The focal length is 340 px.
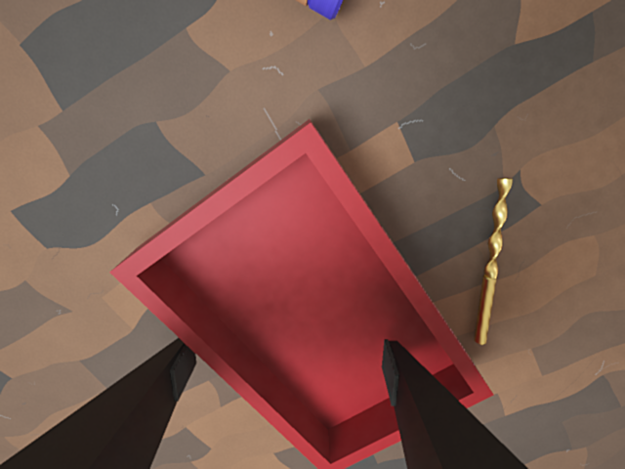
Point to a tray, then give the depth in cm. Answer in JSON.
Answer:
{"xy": [298, 301], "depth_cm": 13.9}

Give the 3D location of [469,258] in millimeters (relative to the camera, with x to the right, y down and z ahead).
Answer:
(63, 10, 137)

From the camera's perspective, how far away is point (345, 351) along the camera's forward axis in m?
0.15

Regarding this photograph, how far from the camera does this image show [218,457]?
0.18 m

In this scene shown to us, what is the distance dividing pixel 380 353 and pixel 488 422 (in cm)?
7.5

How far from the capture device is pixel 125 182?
122 mm

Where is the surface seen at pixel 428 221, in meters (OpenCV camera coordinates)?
(0.044, -0.005, 0.131)

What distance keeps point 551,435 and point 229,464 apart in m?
0.17

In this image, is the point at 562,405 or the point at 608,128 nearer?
the point at 608,128

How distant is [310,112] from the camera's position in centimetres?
11.5

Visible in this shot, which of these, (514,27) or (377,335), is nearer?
(514,27)

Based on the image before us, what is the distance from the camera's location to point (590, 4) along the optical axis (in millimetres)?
106

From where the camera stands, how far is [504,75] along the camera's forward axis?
11.2 centimetres

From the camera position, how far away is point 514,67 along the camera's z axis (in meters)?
0.11

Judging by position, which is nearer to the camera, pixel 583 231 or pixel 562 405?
pixel 583 231

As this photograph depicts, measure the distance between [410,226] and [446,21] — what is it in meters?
0.07

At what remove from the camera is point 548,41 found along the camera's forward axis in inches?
4.29

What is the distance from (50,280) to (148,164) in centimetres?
6.5
